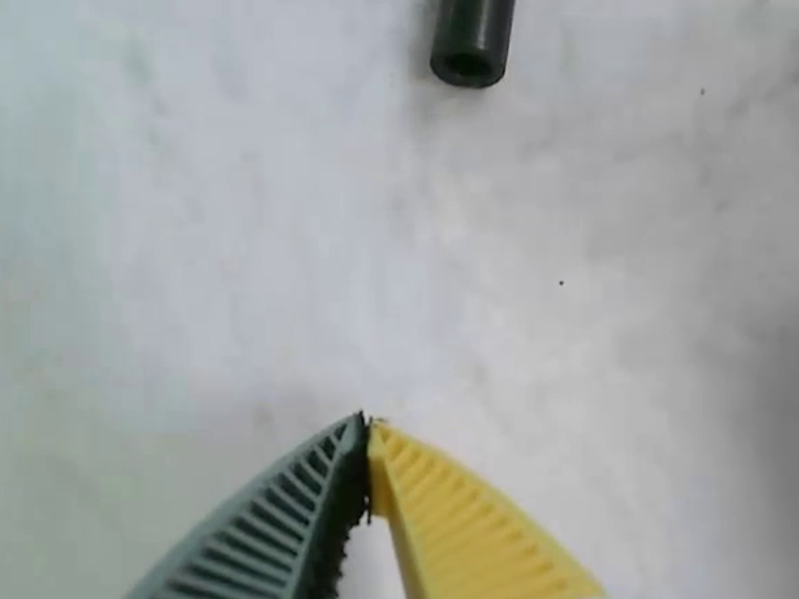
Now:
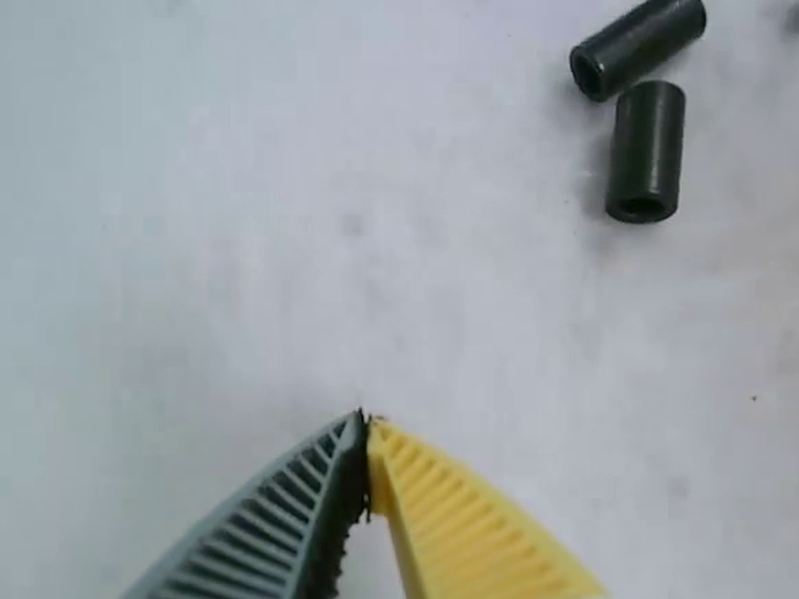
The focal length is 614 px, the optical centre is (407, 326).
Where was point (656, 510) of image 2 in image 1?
[450, 400]
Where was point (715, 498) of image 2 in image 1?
[505, 388]
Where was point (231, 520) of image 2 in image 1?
on the gripper
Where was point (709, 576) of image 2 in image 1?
[493, 462]
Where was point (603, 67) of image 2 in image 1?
out of view
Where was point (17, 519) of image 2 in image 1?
out of view
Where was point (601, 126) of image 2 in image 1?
out of view
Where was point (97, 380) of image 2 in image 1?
out of view
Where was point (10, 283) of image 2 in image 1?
out of view
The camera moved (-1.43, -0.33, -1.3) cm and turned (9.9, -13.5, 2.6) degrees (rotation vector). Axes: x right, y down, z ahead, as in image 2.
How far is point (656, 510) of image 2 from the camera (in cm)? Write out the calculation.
Match in image 1: (450, 400)
Lens distortion: small
Without the rotation = (450, 400) rotated by (-9.9, 13.5, -2.6) degrees = (612, 512)
Shift in x = 612 - 656 = -44 px
Pixels from centre = 612 - 407 = 205 px
Depth = (focal length * move right - pixels from centre * move ahead) / shift = (614 * (-1.43) - 205 * (-1.3)) / (-44) = (-878.02 - (-266.5)) / (-44) = -611.52 / (-44) = 13.9 cm
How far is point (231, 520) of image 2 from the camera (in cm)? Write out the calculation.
Match in image 1: it moves with the camera, so can't triangulate
Depth: about 9.9 cm
